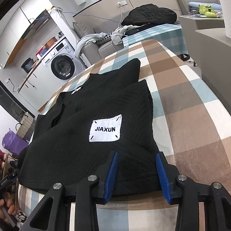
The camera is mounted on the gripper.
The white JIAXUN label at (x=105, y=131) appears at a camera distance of 196 millimetres.
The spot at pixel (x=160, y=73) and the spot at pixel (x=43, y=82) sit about 2925 millimetres from each other.
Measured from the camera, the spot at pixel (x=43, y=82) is 2433 millimetres away.
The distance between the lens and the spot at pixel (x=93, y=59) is 1798 millimetres.
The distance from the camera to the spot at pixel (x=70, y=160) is 203 millimetres.
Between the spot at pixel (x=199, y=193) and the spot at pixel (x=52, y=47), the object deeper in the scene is the spot at pixel (x=52, y=47).
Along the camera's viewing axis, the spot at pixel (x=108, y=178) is 81 millimetres out.
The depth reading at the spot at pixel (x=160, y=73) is 263 millimetres.
